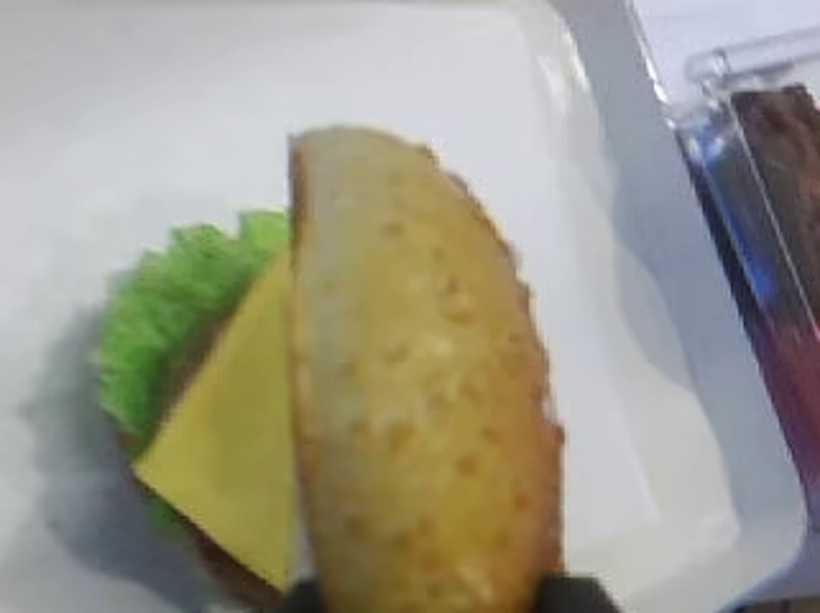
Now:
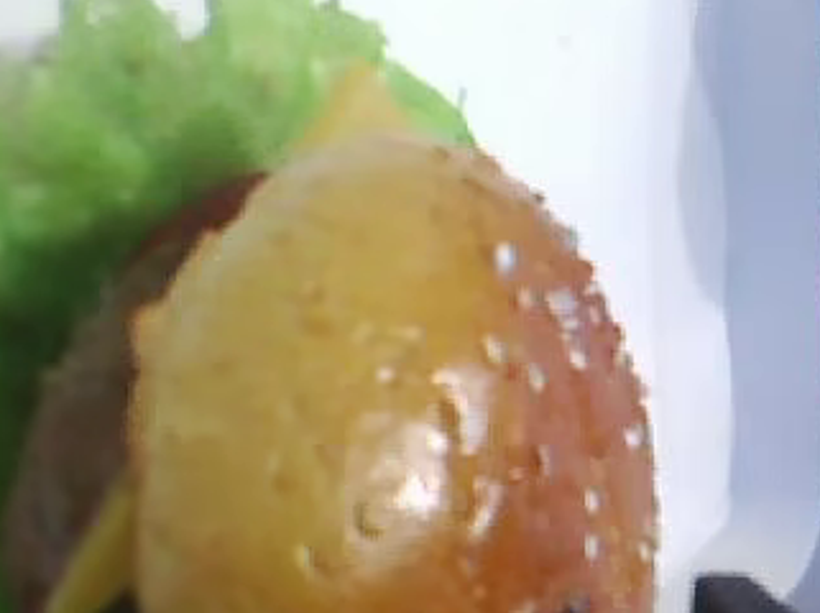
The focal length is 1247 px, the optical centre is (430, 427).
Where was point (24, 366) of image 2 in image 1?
[172, 376]
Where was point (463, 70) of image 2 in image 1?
hidden
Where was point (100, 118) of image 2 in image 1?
[195, 274]
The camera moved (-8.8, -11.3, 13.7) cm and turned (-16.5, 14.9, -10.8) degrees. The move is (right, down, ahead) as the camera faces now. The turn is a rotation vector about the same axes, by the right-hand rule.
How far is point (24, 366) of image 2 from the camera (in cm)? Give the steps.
In image 1: (172, 376)
Lens distortion: small
Without the rotation = (172, 376) rotated by (16.5, -14.9, 10.8) degrees = (-170, -114)
Parallax in y = -114 - 366 = -480 px
Pixels from centre = -114 - 427 = -541 px
Depth = (focal length * move down - pixels from centre * move ahead) / parallax = (1247 * (-11.3) - (-541) * 13.7) / (-480) = (-14091.1 - (-7411.7)) / (-480) = -6679.4 / (-480) = 13.9 cm
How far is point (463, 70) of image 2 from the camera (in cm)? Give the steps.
In image 1: hidden, so can't triangulate
Estimated depth: about 23.2 cm
